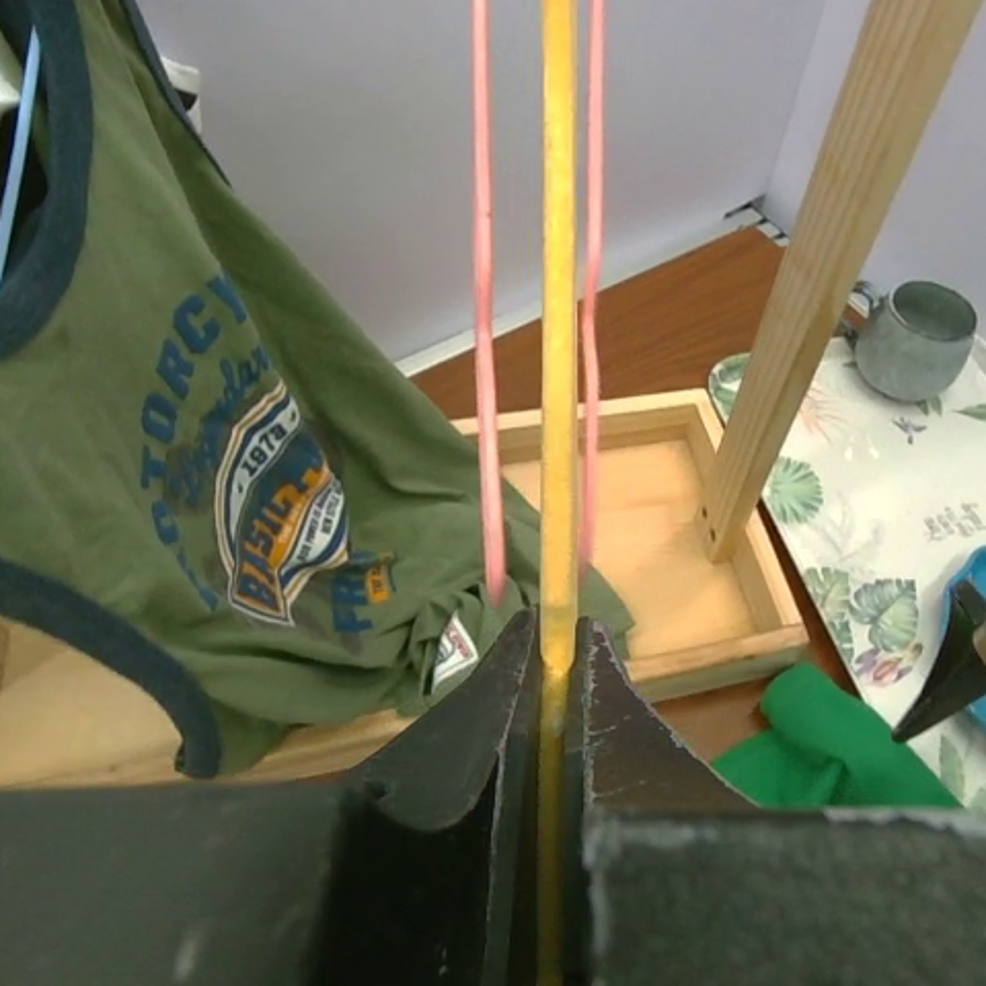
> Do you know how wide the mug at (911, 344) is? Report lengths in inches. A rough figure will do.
4 inches
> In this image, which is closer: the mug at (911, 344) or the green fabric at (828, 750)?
The green fabric
